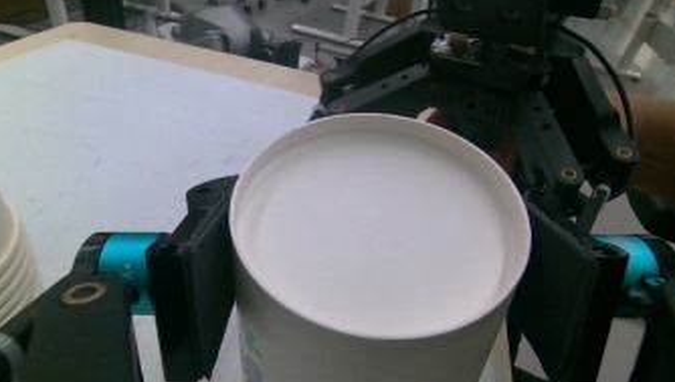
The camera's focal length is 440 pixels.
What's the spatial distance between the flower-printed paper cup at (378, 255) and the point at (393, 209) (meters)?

Looks like 0.011 m.

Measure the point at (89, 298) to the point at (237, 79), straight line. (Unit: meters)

Straight line: 0.470 m.

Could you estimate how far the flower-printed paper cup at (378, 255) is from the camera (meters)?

It's about 0.081 m away.

